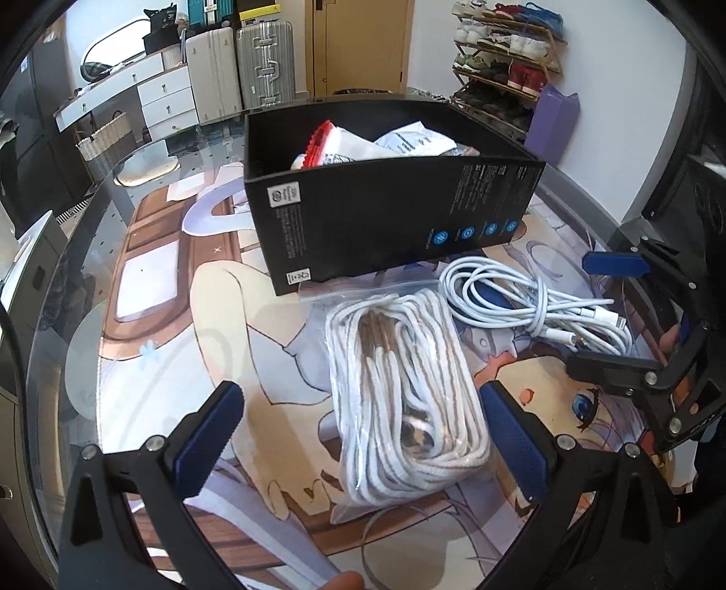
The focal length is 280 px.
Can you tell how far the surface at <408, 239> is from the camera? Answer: Approx. 15.1 cm
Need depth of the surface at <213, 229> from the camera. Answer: Approx. 18.8 cm
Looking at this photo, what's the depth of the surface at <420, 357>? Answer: Approx. 11.2 cm
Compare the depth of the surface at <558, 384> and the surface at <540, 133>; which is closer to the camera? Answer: The surface at <558, 384>
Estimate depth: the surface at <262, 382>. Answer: Approx. 12.4 cm
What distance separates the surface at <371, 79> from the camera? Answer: Approx. 188.6 cm
